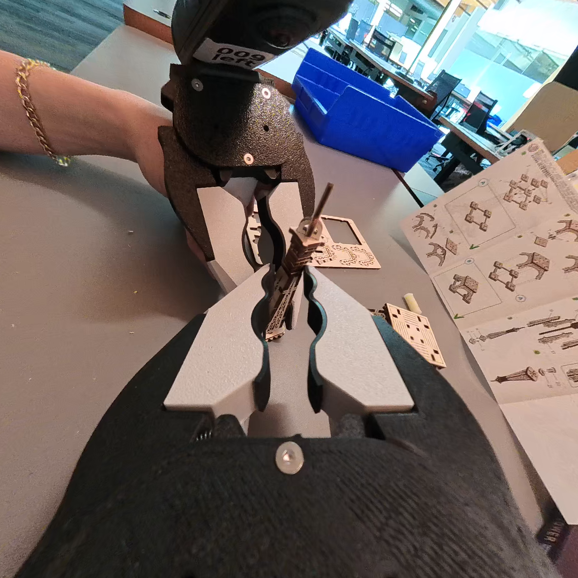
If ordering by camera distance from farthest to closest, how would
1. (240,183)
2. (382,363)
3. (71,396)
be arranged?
1. (240,183)
2. (71,396)
3. (382,363)

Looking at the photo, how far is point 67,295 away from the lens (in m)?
0.150

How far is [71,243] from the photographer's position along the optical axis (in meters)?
0.170

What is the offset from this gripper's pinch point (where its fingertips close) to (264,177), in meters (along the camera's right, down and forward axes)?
(-0.016, -0.058, 0.005)

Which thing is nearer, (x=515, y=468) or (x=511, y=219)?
(x=515, y=468)

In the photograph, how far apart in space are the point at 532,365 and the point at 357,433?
0.287 m

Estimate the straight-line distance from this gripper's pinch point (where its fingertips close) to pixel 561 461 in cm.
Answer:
27.5

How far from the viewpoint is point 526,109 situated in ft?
4.796

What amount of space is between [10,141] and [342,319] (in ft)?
0.875

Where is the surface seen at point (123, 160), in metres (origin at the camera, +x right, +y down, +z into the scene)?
(-0.164, -0.127, 0.240)

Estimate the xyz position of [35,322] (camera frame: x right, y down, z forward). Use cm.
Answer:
(-14.2, 1.9, 13.5)

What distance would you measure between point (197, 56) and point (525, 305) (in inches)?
14.23

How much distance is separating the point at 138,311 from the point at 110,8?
428.0cm

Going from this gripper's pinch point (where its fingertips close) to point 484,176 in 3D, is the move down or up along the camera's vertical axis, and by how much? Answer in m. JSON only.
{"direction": "up", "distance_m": 0.125}

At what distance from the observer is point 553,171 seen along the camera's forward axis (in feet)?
0.890

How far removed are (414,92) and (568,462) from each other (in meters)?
3.708

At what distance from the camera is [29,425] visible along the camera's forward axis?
4.39 inches

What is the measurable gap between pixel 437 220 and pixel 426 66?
249.54 inches

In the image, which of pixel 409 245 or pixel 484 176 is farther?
pixel 409 245

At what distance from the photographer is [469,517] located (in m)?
0.042

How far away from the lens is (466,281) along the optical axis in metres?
0.305

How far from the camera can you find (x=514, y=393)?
23.8 cm

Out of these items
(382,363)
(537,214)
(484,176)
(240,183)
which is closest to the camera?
(382,363)

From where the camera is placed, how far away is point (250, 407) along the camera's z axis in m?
0.075

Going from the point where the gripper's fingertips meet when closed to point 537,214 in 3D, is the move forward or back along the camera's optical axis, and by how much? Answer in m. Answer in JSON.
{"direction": "forward", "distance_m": 0.128}

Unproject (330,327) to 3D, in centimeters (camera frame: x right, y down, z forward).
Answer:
(1.5, 1.4, 8.8)

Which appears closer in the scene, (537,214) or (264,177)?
(264,177)
